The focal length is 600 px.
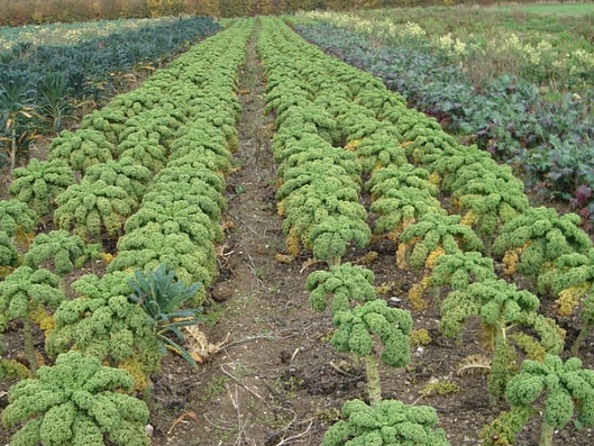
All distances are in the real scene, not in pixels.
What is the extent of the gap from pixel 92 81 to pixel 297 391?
11330mm

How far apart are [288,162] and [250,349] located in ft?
10.7

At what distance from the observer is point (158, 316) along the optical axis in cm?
435

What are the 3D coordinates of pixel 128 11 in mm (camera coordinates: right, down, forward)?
(-17056, -21327, 60943)

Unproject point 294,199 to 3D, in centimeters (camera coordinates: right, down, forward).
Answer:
(-3, -26, 664)

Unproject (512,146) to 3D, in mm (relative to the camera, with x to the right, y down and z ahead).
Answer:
(3291, -1163, 9380)

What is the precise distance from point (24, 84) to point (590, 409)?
10135 mm

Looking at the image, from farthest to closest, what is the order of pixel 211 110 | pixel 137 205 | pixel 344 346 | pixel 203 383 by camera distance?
pixel 211 110 > pixel 137 205 > pixel 203 383 > pixel 344 346

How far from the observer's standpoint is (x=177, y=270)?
5.11 metres

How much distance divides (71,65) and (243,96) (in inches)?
176

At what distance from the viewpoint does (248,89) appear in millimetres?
17006

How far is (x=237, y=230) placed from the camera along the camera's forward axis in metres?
7.84

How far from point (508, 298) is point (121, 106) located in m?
9.08

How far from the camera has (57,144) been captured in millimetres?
8713

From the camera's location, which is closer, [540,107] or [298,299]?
[298,299]

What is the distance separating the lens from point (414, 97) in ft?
43.8

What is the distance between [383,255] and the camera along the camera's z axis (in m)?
6.93

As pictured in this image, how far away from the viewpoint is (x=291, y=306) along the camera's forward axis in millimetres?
6100

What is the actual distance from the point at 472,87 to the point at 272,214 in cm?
663

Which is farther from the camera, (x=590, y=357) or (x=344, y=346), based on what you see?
(x=590, y=357)

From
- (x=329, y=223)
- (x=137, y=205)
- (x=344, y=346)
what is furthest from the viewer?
(x=137, y=205)

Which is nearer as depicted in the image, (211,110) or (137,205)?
(137,205)

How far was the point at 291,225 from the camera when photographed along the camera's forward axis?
6.62 m
